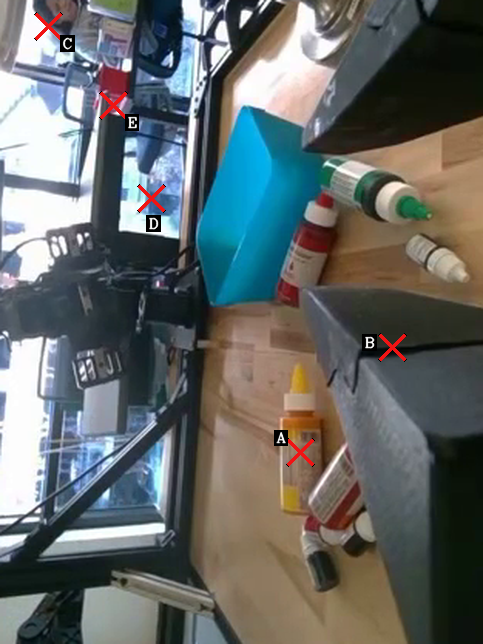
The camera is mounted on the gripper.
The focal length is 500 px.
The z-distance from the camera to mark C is 2.78 m.
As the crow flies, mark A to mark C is 3.23 m.
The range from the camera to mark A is 0.44 m.
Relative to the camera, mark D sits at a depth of 3.36 m.
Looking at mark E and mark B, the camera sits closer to mark B.
